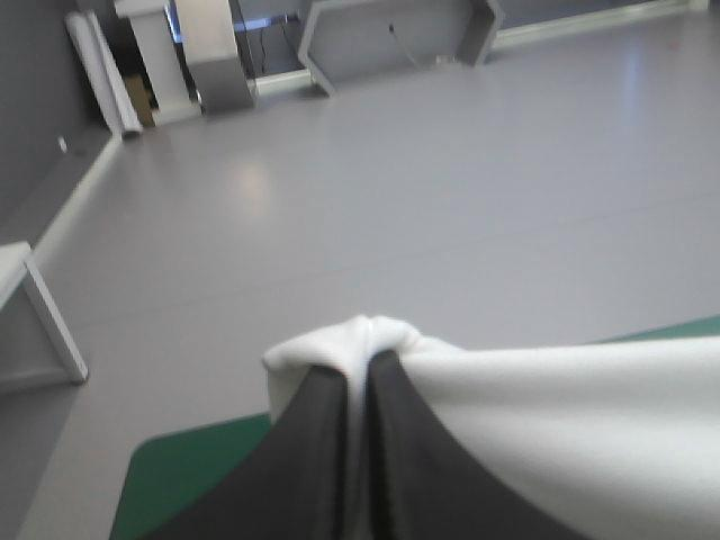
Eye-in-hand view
The actual distance between pixel (331, 404) and pixel (313, 505) is close to 2.7 cm.
Seen from the camera, of pixel (331, 404) and pixel (293, 502) the further one is pixel (331, 404).
Taking depth into account, pixel (293, 502) and pixel (293, 440) are 1.6 cm apart.
